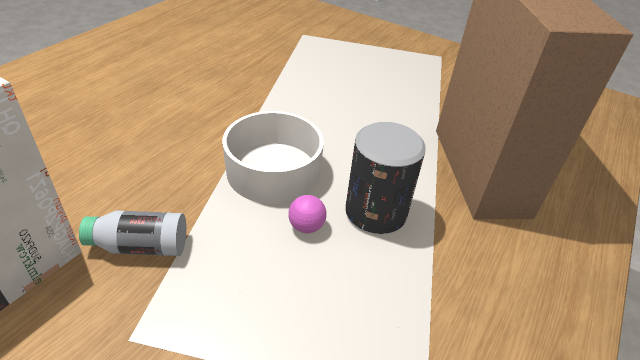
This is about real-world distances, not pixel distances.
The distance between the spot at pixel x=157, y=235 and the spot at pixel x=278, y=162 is 20.0 cm.
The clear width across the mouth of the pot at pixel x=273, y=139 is 11.3 cm.
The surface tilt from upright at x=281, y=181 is 1 deg.
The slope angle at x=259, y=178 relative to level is 89 deg.
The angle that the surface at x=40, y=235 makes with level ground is 90 deg.
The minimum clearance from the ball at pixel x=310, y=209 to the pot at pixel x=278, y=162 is 2.2 cm.
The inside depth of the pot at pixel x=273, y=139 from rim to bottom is 4.9 cm.
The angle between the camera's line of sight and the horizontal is 42 deg.
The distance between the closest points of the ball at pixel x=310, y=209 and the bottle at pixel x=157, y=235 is 11.1 cm.
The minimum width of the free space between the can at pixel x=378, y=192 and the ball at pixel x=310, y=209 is 2.8 cm.
